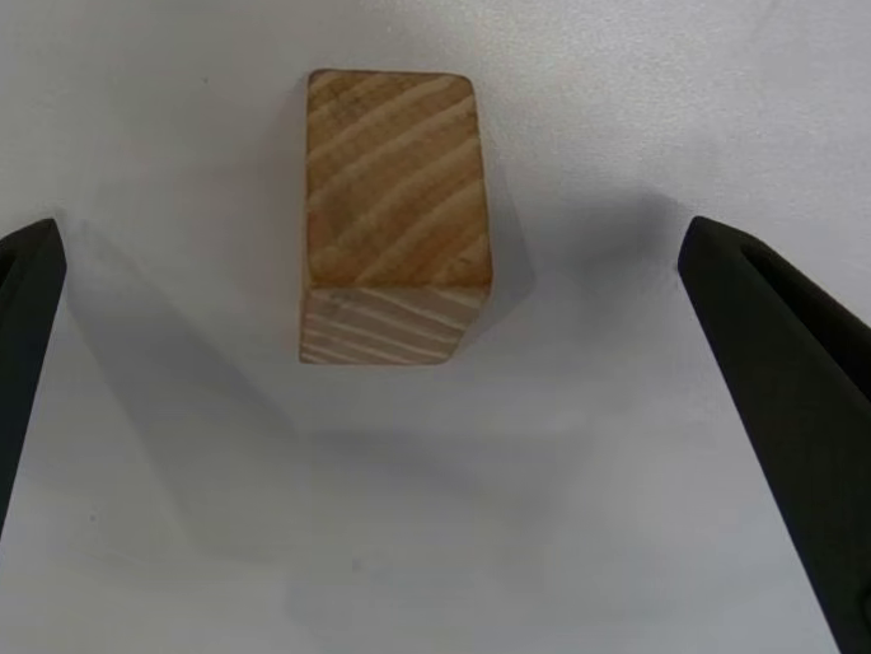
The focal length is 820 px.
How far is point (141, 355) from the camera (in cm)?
13.9
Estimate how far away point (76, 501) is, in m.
0.150
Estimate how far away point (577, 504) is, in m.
0.156
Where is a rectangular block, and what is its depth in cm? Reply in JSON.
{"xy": [398, 246], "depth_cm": 10.9}
